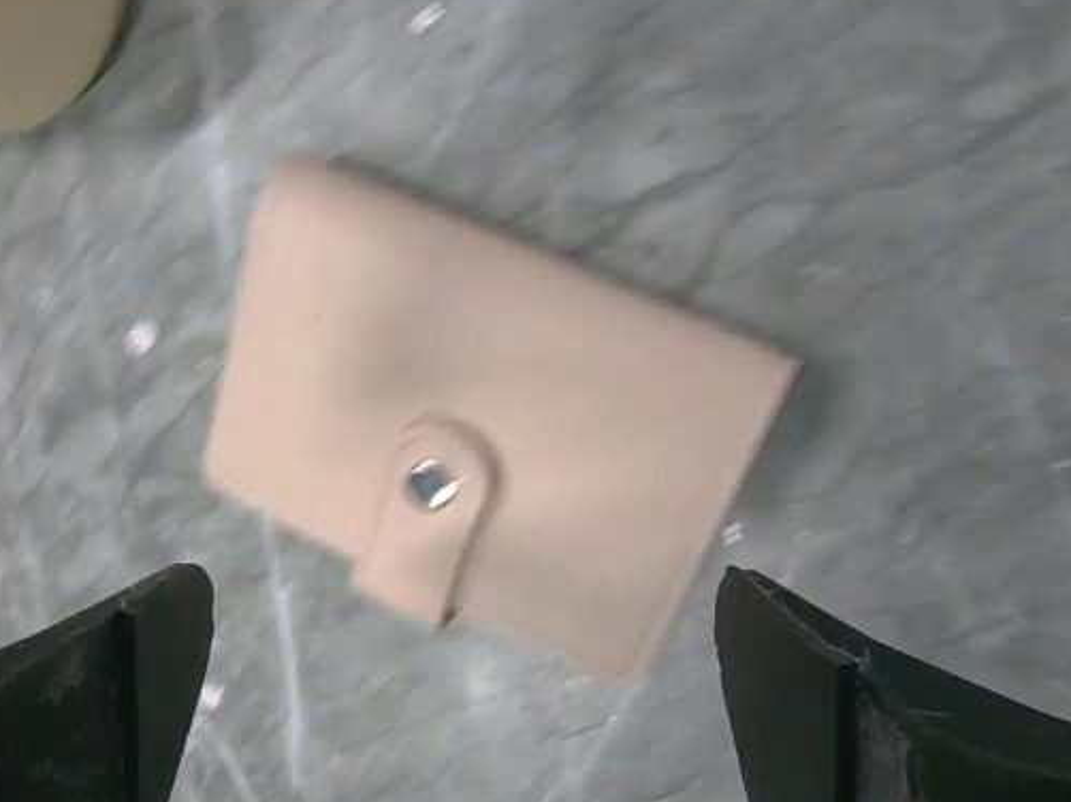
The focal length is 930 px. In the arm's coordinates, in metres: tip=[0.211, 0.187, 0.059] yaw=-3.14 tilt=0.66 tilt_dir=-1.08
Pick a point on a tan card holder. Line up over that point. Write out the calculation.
Tan card holder: pixel (496, 421)
Going straight down, the gripper lands at: (530, 525)
Error right in the picture ~ -0.007 m
Error up in the picture ~ 0.021 m
Picture right, in the arm's axes = (cos(yaw), sin(yaw)) = (cos(-3.14), sin(-3.14)) = (-1.000, -0.002)
Picture up, in the arm's axes = (-sin(yaw), cos(yaw)) = (0.002, -1.000)
Move = error right * picture right + error up * picture up = -0.007 * (-1.000, -0.002) + 0.021 * (0.002, -1.000) = (0.007, -0.021) m
Goal = tip + move = (0.211, 0.187) + (0.007, -0.021) = (0.218, 0.166) m
Distance to move = sqrt(0.007**2 + (-0.021)**2) = 0.022 m
Already lined up (within 0.02 m)? 0.022 >= 0.02, so no
